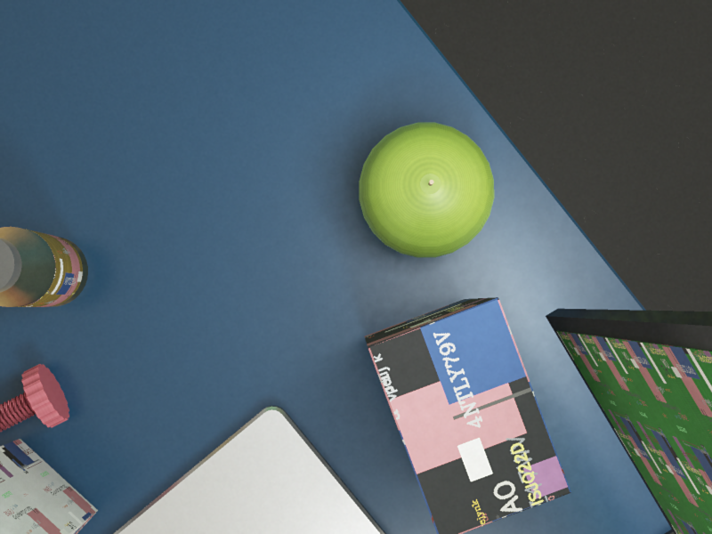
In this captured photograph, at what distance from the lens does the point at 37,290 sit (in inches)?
24.64

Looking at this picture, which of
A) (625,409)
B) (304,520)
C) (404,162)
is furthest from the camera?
(304,520)

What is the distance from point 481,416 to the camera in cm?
54.9

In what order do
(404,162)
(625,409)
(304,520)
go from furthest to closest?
(304,520)
(404,162)
(625,409)

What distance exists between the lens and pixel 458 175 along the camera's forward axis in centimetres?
65.0

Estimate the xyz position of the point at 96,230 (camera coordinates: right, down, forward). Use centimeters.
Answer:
(-16.5, -2.4, 72.2)

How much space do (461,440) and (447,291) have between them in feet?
0.610

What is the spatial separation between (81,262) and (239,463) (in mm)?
159

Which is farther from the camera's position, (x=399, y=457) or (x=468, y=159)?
(x=399, y=457)

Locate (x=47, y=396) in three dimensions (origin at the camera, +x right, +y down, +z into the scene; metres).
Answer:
(-0.186, 0.078, 0.682)

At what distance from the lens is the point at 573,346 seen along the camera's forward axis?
58.1 cm

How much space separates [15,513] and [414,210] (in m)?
0.275

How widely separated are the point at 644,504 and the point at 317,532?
20.8cm

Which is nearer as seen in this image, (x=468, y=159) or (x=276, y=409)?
(x=468, y=159)

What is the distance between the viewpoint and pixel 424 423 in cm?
54.8

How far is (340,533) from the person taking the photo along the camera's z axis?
0.704 m

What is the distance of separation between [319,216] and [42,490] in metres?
0.237

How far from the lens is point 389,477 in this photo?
71.7cm

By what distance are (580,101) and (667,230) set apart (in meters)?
0.219

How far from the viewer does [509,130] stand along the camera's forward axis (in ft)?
5.245

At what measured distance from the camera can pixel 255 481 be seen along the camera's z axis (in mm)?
705

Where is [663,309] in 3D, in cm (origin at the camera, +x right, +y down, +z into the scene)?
(43.2, 5.9, 159.1)
